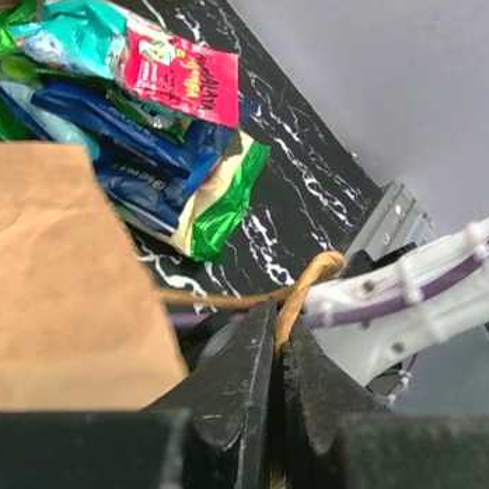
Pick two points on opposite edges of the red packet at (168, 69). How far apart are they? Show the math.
Physical size ~ 9.8 cm
Edge pixels: (127, 55), (237, 94)
Size in pixels = sqrt((237 - 127)**2 + (94 - 55)**2) = 117 px
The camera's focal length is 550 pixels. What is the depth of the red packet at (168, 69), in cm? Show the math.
Distance = focal length * physical size / size in pixels = 550 * 9.8 / 117 = 46.1 cm
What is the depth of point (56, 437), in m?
0.032
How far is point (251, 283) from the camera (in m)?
0.553
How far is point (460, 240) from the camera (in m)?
0.275
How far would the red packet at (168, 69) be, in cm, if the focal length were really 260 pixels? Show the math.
Distance = focal length * physical size / size in pixels = 260 * 9.8 / 117 = 21.8 cm
